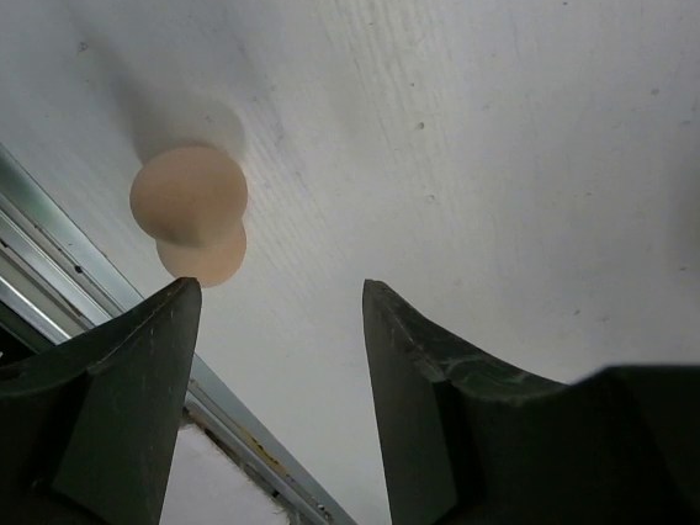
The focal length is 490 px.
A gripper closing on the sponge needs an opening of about 3.6 centimetres.
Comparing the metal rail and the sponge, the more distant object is the metal rail.
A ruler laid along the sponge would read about 5.1 centimetres.
